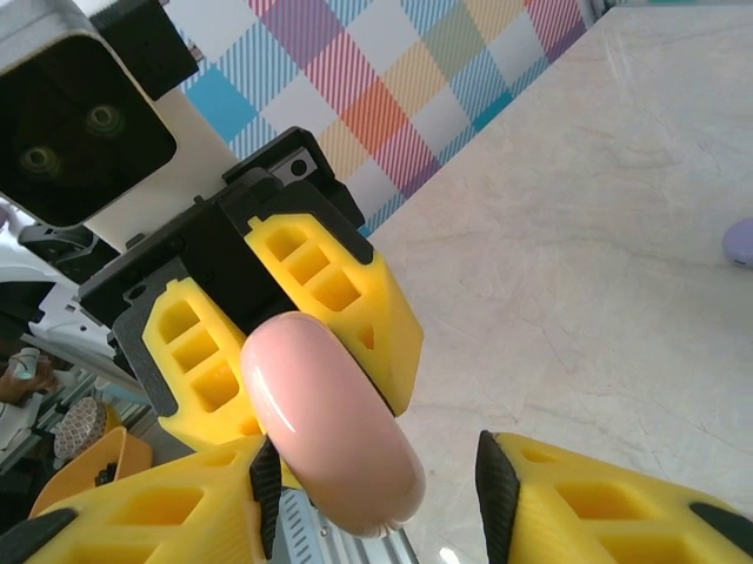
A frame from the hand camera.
**What's the minimum gripper opening that fits around the pale pinkish-beige earbud near [325, 417]? Tell me briefly.**
roughly 0.021 meters

**Check the length of the pale pinkish-beige earbud near [325, 417]. Tell me briefly.**
around 0.047 meters

**Please report the distance between the lens and the pale pinkish-beige earbud near [325, 417]. Tell me briefly.**
Roughly 0.084 meters.

